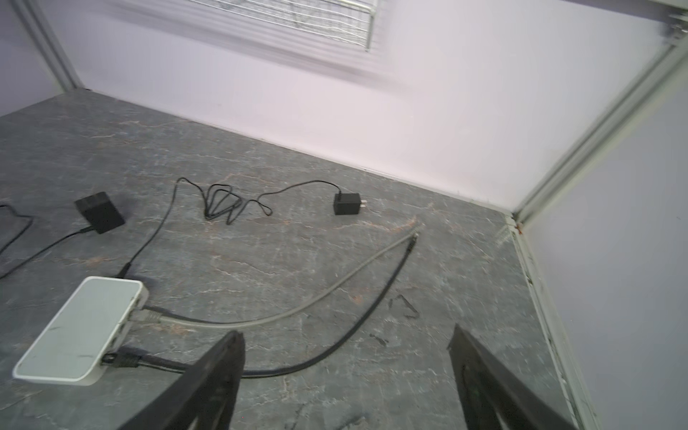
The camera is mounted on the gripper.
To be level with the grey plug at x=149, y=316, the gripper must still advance 14.8 cm.
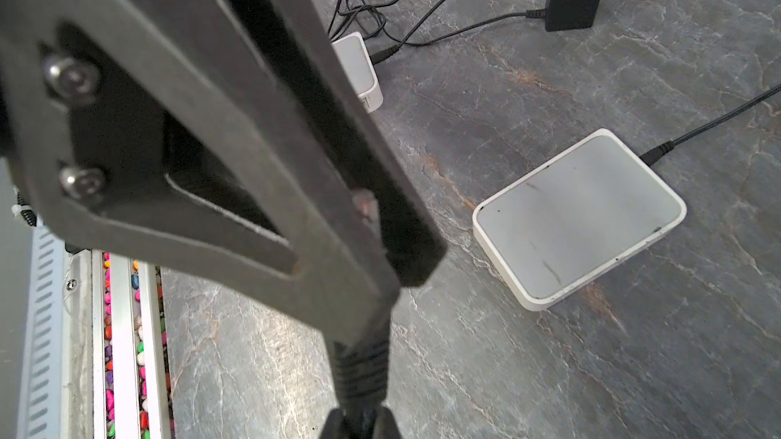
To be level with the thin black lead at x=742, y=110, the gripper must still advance 18.0 cm.
